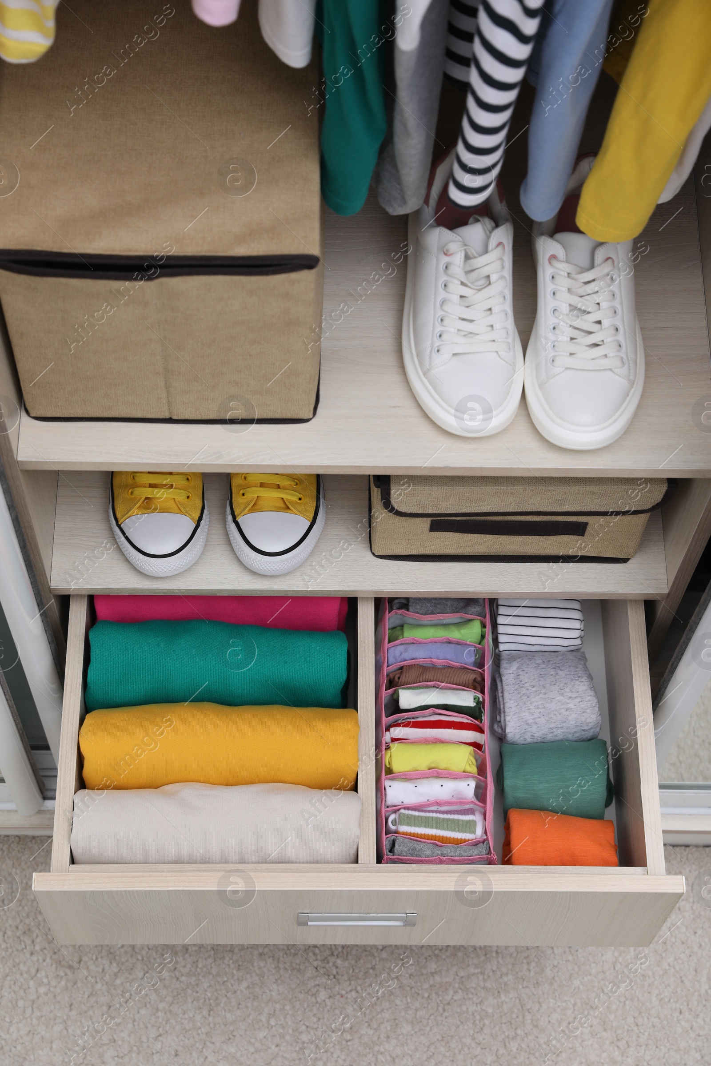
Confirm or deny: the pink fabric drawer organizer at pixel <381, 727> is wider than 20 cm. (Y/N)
N

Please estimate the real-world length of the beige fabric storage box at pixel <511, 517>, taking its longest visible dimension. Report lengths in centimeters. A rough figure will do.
Somewhere around 28 cm.

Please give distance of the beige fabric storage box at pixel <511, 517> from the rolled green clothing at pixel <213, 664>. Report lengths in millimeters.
Best guess: 339 mm.

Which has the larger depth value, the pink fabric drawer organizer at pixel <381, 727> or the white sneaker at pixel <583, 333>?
The pink fabric drawer organizer sits farther back.

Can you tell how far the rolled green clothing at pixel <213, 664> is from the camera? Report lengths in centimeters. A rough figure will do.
150 cm from the camera.

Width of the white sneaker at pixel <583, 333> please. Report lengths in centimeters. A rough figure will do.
I'd estimate 9 cm.

